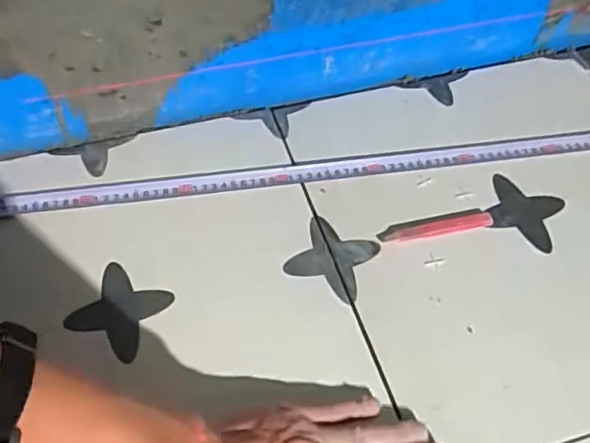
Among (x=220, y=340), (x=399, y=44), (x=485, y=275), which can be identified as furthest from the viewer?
(x=399, y=44)

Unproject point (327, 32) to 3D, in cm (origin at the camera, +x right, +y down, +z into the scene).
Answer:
(3.3, -19.9, 59.7)

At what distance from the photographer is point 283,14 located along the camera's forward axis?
557 mm

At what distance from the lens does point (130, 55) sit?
0.533 metres

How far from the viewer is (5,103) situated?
1.758ft

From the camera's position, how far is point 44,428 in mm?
314

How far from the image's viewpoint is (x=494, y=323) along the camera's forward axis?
1.749ft

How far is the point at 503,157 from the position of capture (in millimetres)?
636

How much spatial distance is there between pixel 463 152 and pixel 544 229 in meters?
0.111

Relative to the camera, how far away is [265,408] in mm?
451

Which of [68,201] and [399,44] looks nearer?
[68,201]

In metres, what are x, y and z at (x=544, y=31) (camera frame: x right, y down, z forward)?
(0.294, -0.227, 0.700)

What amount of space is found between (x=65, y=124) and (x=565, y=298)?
0.514 metres

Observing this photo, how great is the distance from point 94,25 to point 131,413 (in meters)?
0.332

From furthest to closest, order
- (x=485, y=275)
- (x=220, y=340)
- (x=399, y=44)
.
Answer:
(x=399, y=44) > (x=485, y=275) > (x=220, y=340)

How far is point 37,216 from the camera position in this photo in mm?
545

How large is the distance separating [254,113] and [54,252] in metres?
0.263

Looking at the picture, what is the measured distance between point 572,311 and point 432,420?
0.561 ft

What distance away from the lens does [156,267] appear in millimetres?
529

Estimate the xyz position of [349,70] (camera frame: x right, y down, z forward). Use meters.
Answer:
(0.061, -0.172, 0.655)

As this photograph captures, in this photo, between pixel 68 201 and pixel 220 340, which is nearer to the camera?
pixel 220 340

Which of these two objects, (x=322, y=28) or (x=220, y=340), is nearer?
(x=220, y=340)

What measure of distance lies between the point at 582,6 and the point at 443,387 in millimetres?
479
